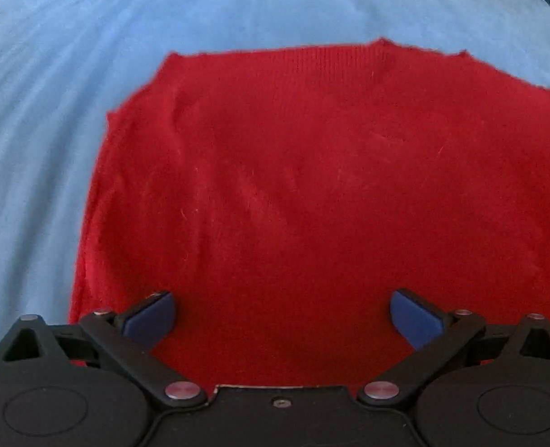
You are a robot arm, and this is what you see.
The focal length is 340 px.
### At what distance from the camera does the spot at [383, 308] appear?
13.7 centimeters

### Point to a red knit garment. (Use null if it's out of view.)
[331, 184]

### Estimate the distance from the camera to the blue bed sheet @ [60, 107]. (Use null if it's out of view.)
20.6 centimeters

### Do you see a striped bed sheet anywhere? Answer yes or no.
No

